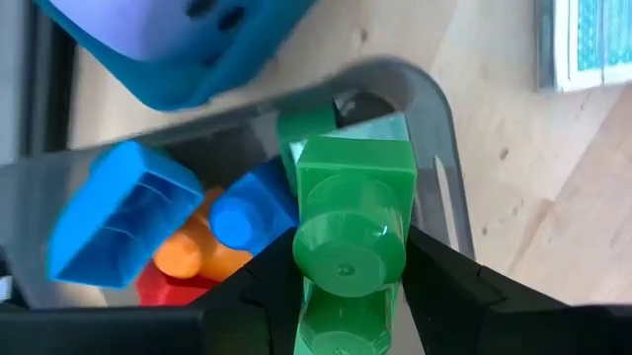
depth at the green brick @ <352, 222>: 69 mm
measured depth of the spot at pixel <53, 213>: 157 mm
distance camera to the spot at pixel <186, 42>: 135 mm
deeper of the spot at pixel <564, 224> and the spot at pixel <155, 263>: the spot at pixel <564, 224>
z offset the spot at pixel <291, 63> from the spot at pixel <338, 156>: 100 mm
